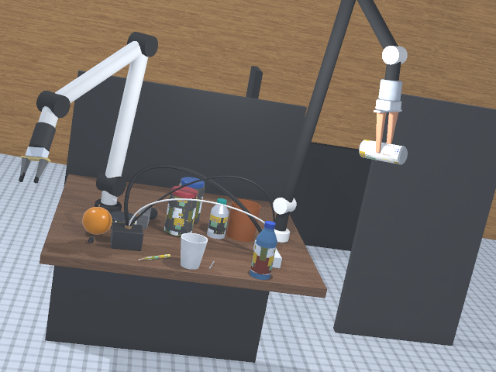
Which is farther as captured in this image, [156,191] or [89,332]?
[89,332]

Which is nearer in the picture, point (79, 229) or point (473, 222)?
point (79, 229)

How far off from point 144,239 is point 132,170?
1.839 feet

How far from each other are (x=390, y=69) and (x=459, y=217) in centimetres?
136.4

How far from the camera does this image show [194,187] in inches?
98.84

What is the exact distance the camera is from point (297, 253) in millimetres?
2479

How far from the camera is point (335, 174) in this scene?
4472mm

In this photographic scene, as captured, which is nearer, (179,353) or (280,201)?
(280,201)

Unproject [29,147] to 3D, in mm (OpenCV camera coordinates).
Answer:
(-601, -105, 2209)

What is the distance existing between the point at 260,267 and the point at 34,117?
3335 mm

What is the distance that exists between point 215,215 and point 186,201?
113 millimetres

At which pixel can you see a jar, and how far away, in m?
(180, 211), 2.395 m

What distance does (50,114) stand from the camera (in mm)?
2228

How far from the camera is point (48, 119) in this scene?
2221 mm

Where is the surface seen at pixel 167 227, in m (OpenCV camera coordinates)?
(-0.244, 0.125, 2.425)

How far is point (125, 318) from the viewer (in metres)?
3.022

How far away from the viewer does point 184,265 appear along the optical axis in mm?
2199

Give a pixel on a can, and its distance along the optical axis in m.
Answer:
(384, 153), 2.286 m

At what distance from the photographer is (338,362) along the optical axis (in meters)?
3.269
